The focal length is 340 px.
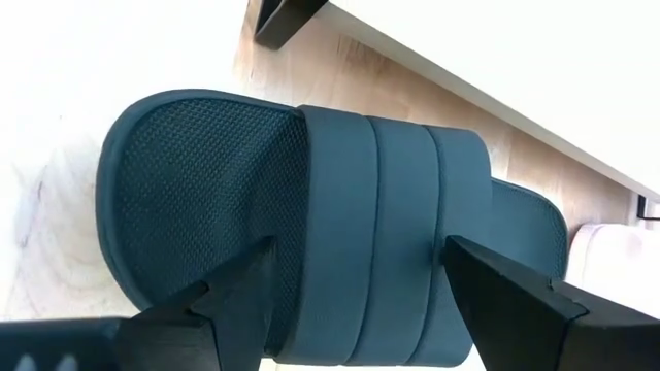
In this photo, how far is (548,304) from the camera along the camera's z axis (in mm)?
63

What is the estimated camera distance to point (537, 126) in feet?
0.557

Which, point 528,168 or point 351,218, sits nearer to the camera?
point 351,218

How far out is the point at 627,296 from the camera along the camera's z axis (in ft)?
0.858

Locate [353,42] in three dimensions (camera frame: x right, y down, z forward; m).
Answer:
(0.010, -0.071, 0.162)

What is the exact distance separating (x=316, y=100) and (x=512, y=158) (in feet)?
0.494

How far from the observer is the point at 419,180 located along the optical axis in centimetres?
9.7

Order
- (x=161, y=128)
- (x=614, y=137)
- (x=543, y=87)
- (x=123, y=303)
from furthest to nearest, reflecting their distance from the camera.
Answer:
(x=614, y=137) → (x=543, y=87) → (x=123, y=303) → (x=161, y=128)

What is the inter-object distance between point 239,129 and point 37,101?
0.064 metres

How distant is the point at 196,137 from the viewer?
3.66 inches

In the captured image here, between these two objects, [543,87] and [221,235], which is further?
[543,87]

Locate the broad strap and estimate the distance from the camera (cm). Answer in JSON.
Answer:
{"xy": [382, 237], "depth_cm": 9.4}

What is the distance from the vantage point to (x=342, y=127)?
0.312 feet

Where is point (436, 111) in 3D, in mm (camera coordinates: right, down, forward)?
(59, -44, 190)

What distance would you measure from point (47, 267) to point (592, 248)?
306 millimetres

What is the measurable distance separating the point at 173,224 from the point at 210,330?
0.045 m

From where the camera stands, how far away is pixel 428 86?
0.613ft

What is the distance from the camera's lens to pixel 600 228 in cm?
24.6
